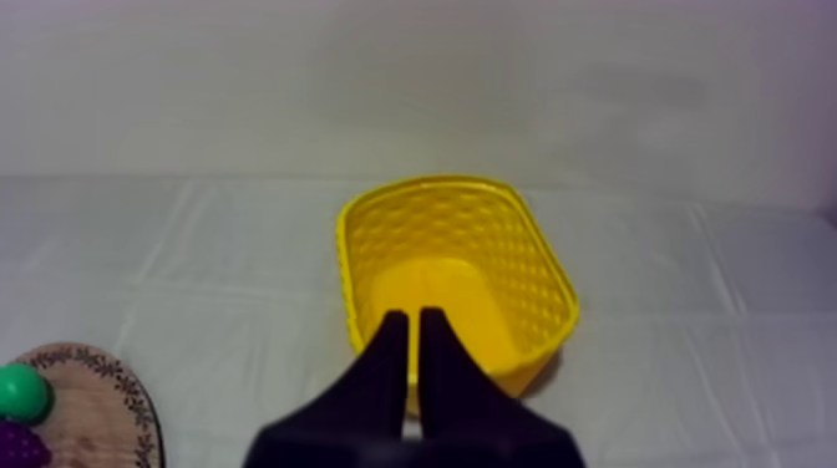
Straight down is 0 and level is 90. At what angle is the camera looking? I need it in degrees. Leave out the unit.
44
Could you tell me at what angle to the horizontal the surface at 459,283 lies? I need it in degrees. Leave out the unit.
3
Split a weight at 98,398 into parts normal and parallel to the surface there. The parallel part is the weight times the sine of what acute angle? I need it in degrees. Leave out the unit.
10
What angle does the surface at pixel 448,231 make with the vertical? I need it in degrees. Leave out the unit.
14
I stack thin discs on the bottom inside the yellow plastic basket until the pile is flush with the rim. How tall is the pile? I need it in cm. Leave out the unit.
10.2
